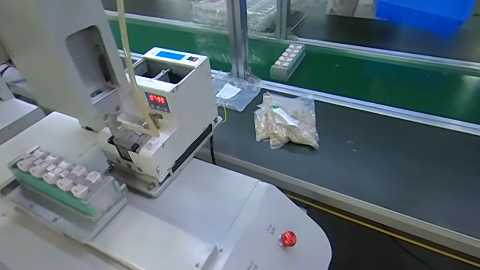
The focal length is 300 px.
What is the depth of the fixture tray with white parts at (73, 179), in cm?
47.8
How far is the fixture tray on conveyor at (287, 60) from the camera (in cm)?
98.9
